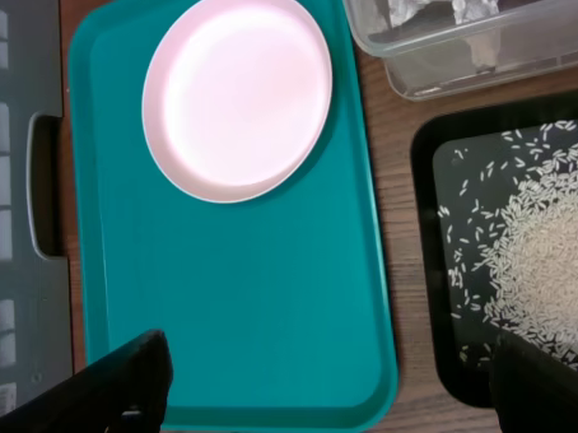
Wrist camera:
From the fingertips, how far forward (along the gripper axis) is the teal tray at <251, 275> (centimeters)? about 22.5 centimeters
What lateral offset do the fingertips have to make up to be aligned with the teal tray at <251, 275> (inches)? 2.7 inches left
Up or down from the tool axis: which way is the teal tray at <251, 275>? down
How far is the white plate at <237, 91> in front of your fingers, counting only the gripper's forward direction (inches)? about 11.9 inches
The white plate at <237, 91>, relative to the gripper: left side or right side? left
